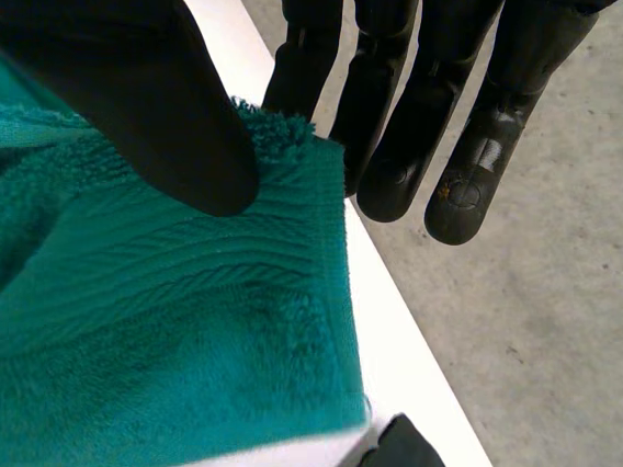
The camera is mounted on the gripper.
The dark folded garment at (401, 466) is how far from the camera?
32.8 cm from the camera.
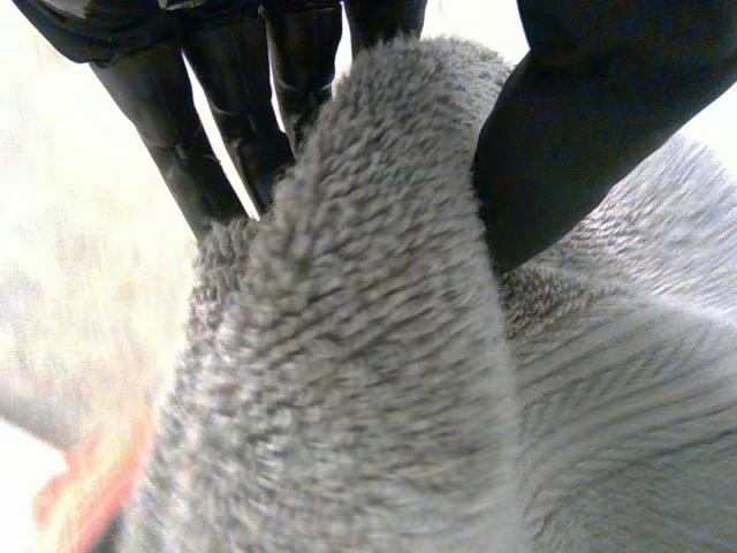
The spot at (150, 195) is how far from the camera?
46.9 cm from the camera.
